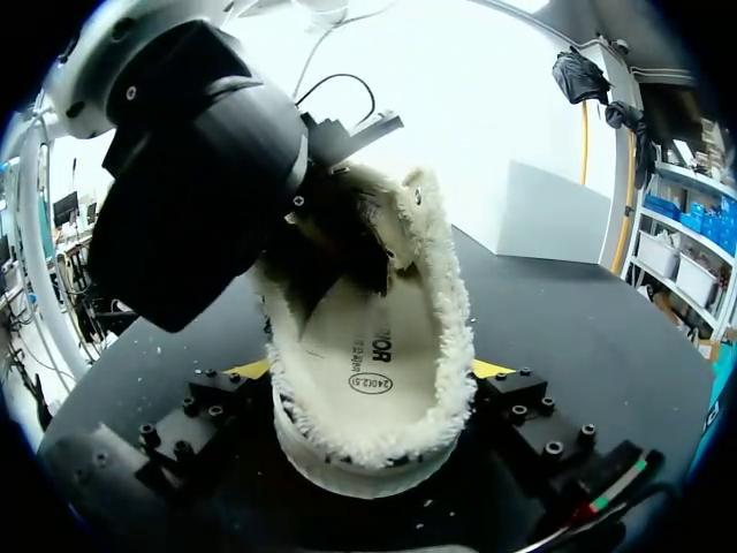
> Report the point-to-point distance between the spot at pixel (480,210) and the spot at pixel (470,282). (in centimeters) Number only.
19.1
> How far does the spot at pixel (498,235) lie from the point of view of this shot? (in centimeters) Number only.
31.5
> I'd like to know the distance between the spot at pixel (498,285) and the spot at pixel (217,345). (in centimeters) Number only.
25.8
